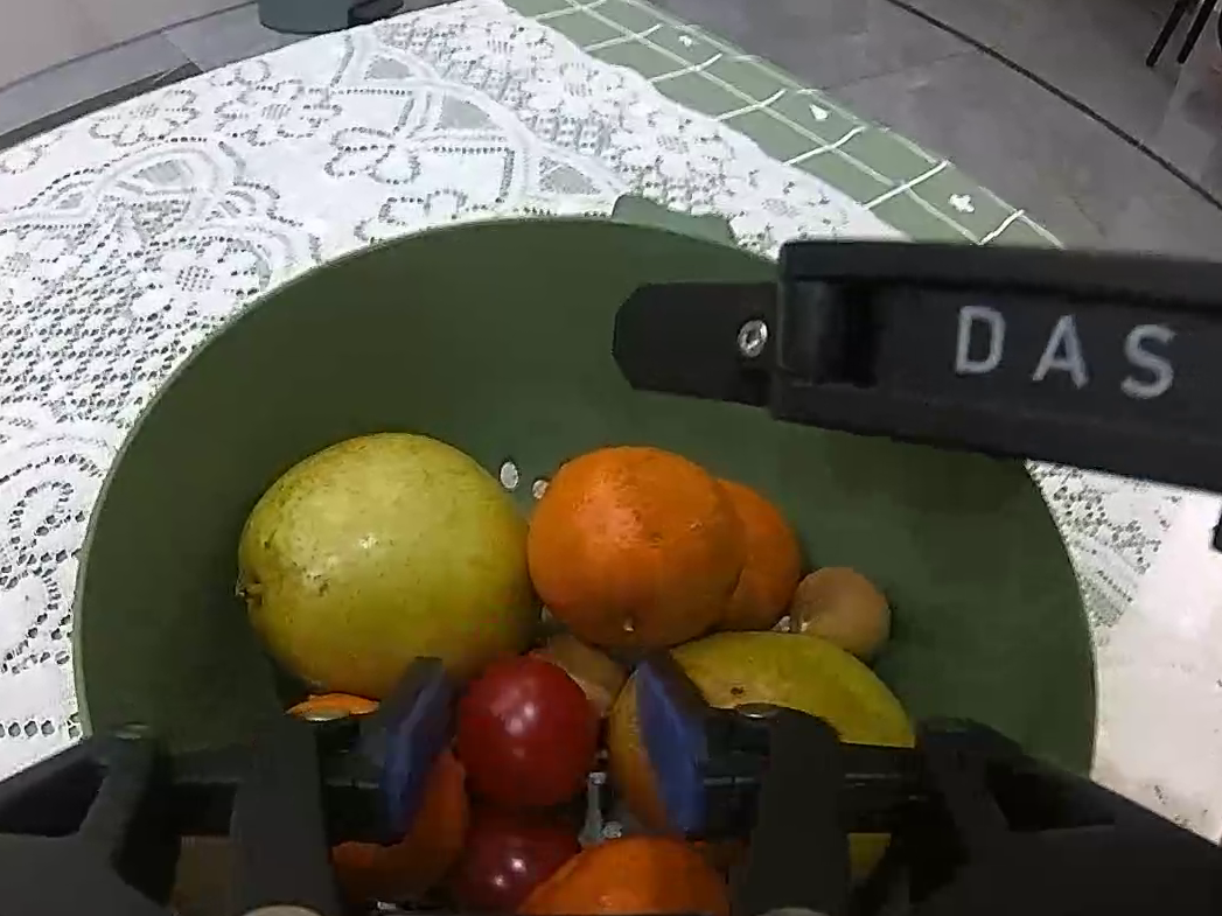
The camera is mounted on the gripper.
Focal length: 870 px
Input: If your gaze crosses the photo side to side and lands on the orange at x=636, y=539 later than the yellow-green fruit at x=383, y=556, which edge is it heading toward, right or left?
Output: right
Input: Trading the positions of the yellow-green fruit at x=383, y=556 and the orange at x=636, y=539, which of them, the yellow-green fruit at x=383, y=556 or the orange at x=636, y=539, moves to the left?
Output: the orange
